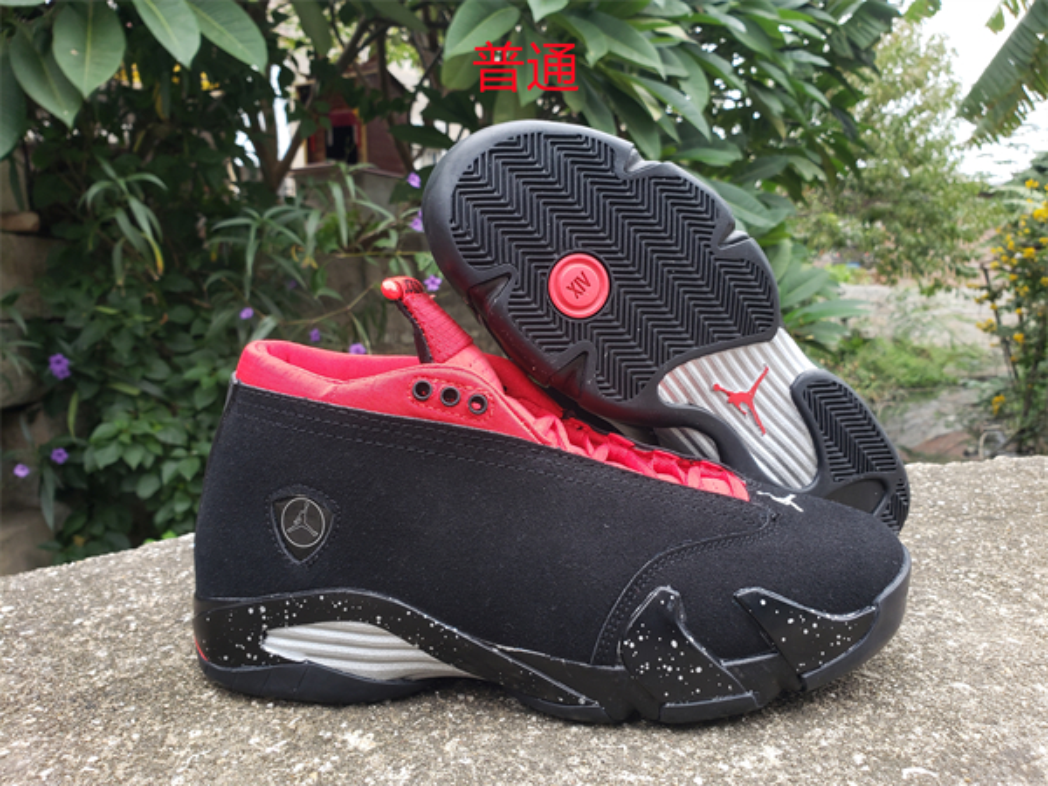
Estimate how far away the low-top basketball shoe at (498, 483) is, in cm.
30.8
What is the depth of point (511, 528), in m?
0.26
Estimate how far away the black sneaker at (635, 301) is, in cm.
39.4
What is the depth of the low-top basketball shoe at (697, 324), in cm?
39.4
